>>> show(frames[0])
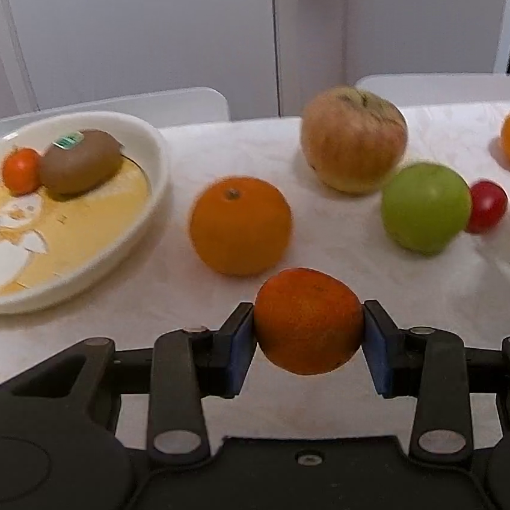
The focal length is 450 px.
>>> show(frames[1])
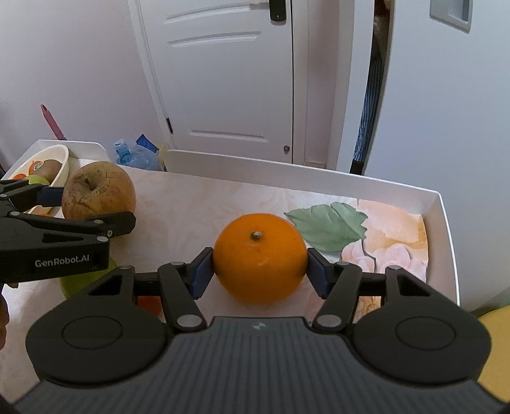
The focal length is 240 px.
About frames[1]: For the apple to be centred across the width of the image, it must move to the right.
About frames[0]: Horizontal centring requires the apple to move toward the left.
